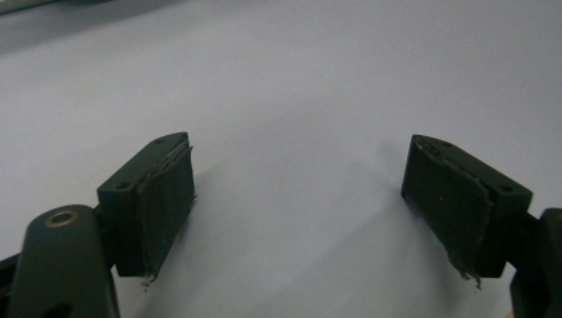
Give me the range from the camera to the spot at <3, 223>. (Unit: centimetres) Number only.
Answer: 9.7
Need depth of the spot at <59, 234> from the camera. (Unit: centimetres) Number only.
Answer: 5.2
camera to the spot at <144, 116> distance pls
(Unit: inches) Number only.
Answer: 4.9
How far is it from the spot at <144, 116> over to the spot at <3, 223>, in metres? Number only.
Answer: 0.060
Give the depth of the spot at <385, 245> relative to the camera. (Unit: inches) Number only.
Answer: 3.8
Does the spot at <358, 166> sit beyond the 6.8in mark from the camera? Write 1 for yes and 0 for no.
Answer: 0
